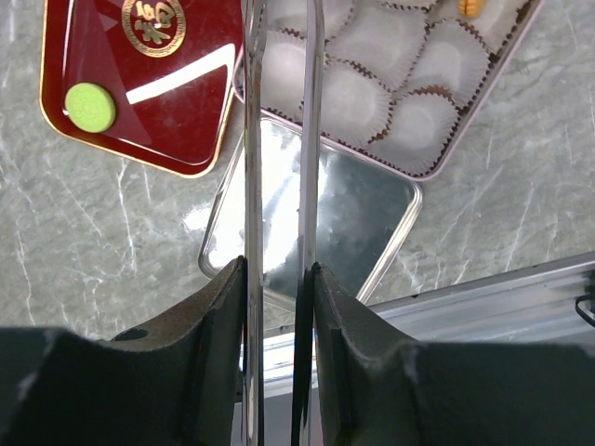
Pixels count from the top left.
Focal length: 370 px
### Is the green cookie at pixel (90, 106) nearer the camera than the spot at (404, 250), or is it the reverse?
the green cookie at pixel (90, 106)

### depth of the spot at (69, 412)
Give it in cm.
3.9 cm

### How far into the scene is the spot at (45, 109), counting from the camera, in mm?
328 mm

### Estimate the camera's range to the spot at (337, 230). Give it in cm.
37.8 cm

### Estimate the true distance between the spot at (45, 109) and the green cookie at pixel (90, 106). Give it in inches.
1.5 in

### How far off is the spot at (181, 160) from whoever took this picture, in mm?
356 mm

